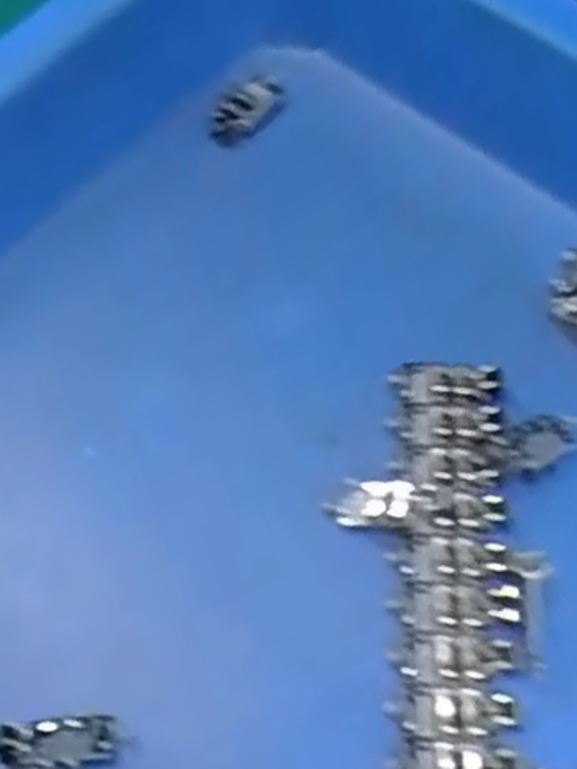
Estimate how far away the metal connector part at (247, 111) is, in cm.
28.7
